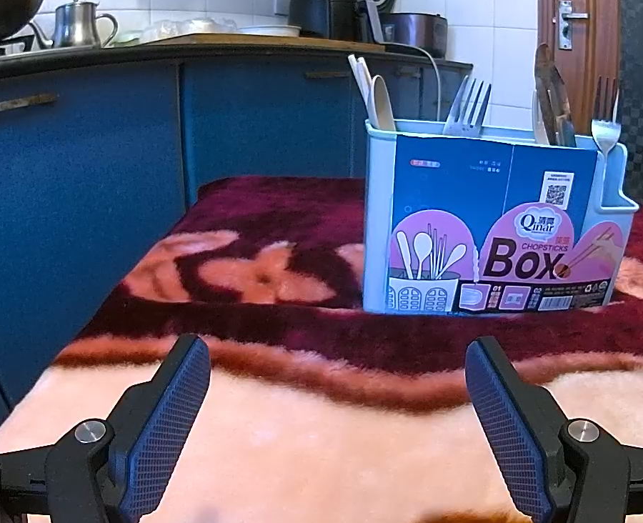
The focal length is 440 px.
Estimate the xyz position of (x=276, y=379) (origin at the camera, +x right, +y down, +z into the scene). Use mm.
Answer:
(-22, 59, 214)

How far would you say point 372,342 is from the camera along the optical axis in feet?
0.795

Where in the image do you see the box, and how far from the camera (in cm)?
(494, 228), 24.0 cm

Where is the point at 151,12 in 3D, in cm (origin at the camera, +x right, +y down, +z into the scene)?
(-46.8, -65.8, 98.9)

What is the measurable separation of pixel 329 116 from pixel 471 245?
74.1 centimetres

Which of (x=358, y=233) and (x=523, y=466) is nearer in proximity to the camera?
(x=523, y=466)

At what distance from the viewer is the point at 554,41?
4.057 ft

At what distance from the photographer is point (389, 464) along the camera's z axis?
0.543ft

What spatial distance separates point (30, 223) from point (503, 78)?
1543 millimetres

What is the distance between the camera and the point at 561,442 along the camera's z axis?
0.071 metres

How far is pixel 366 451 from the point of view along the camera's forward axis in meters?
0.173

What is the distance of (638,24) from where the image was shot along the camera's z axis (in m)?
1.037

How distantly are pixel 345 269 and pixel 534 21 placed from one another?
1.460 meters

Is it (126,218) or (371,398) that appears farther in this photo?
(126,218)

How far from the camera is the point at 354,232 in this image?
15.75 inches

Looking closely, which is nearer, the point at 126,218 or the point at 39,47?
the point at 126,218

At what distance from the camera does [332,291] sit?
12.49 inches

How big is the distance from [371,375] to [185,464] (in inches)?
3.92
